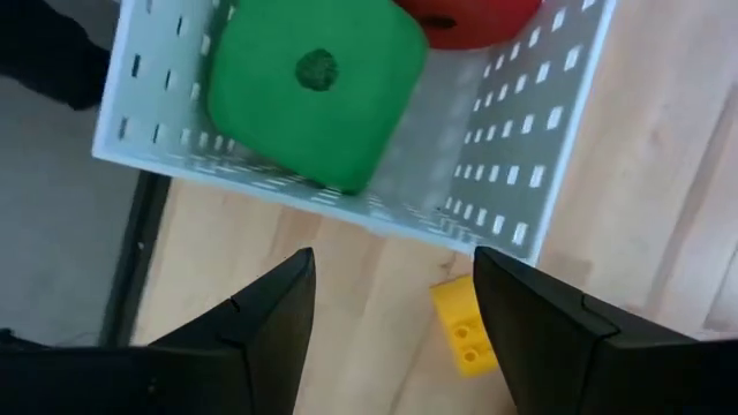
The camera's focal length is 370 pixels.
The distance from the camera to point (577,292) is 0.08 metres.
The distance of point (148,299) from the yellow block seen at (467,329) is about 0.20 metres.
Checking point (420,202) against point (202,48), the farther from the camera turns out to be point (420,202).
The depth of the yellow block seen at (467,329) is 0.22 metres.
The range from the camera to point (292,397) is 0.08 metres.
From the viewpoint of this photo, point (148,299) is 0.24 metres away.
